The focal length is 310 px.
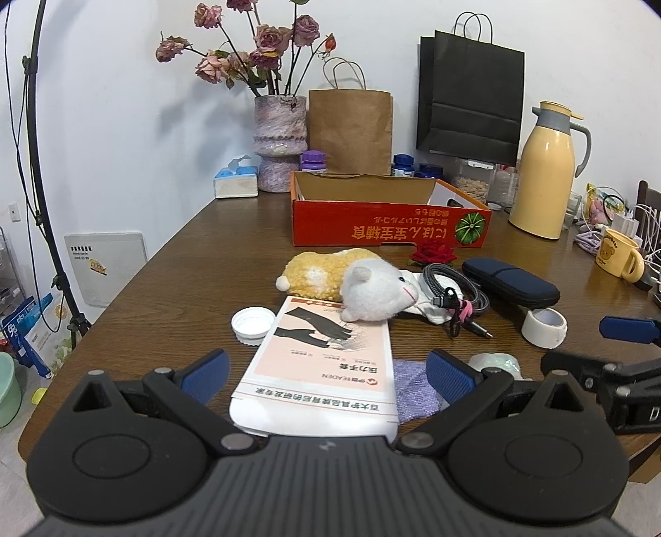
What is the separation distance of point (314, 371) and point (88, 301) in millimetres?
1337

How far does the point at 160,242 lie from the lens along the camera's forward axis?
91.8 centimetres

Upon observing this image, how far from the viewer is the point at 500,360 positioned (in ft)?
0.624

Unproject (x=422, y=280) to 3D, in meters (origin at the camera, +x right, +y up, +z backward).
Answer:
(0.109, -0.006, -0.349)

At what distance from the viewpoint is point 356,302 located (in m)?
0.244

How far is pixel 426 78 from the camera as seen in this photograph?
0.629m

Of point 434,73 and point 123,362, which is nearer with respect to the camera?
point 123,362

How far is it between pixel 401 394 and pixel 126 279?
44.14 inches

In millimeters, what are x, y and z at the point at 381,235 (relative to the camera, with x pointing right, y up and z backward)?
(79, 61, -460)

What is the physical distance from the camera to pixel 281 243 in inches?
18.46

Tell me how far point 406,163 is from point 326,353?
2.188ft

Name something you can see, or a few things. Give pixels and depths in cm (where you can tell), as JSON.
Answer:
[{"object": "orange cardboard tray", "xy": [388, 223], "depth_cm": 45.1}, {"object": "yellow thermos", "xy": [545, 173], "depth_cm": 52.5}, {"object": "plush toy", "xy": [355, 283], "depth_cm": 24.5}, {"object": "yellow mug", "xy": [619, 258]}]

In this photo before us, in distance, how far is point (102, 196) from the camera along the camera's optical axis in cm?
82.8

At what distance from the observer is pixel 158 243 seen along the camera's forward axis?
3.020 ft

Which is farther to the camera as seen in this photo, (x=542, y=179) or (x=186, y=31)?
(x=186, y=31)

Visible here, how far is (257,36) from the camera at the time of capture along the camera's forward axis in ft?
1.531

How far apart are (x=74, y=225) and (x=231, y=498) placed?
1287 millimetres

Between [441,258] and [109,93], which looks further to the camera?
[109,93]
